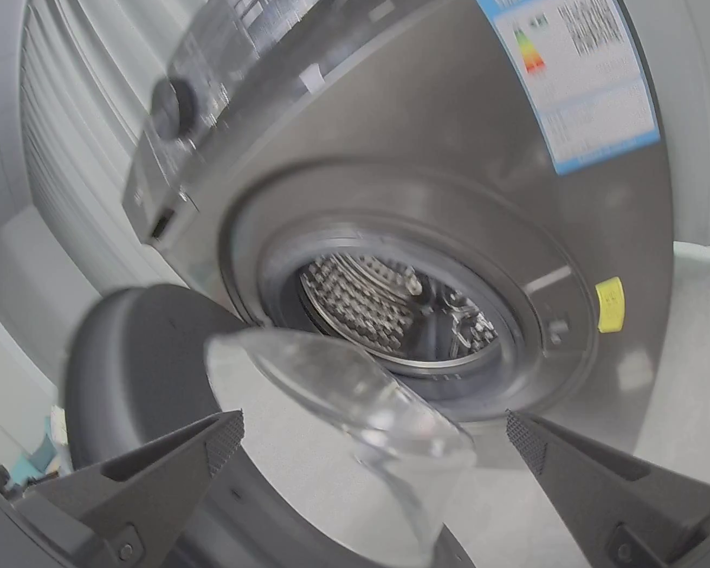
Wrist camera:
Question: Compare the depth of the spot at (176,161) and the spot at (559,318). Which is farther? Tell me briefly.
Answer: That's the spot at (176,161).

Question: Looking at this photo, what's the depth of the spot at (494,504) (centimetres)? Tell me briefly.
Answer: Estimated at 44.9 cm.

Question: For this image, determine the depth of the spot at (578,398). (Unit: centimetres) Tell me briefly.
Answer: Its depth is about 24.8 cm.

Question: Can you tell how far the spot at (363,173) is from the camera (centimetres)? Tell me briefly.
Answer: It's 18.6 cm away.

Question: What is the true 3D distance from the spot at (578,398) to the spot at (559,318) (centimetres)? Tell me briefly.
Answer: About 13.6 cm, straight-line.

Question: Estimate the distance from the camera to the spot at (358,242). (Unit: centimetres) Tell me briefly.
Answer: The depth is 23.5 cm.

